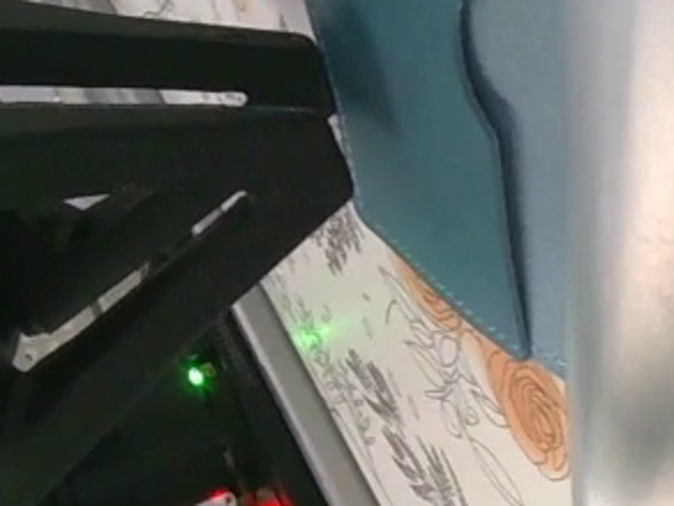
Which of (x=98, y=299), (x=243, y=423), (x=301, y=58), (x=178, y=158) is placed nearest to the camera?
(x=178, y=158)

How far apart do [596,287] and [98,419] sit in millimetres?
86

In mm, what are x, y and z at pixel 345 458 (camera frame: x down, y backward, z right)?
(65, -324, 4)

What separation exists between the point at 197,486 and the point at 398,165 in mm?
229

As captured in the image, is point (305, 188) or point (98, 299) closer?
point (305, 188)

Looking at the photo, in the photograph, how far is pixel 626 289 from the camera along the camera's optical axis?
0.100m

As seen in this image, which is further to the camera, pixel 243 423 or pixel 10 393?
pixel 243 423

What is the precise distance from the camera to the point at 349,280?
0.825 ft

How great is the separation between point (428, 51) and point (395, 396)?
0.118m

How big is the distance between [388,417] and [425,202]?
10.2 cm

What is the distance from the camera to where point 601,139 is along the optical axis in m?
0.098

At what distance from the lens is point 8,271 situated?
198 millimetres

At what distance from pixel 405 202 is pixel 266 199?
1.22 inches

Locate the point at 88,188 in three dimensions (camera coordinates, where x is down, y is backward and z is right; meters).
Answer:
(-0.009, -0.147, -0.032)

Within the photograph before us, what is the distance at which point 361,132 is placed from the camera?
0.593 ft

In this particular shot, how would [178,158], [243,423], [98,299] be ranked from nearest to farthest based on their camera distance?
[178,158], [98,299], [243,423]

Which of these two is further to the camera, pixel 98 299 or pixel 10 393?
pixel 98 299

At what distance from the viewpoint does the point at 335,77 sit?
0.182m

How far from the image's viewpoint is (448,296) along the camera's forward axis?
175 millimetres

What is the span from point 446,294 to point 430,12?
0.179 ft

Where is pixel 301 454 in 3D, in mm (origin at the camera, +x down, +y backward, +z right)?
(67, -343, -10)

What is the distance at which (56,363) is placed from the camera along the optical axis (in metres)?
0.163

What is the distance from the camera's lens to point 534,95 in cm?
12.9
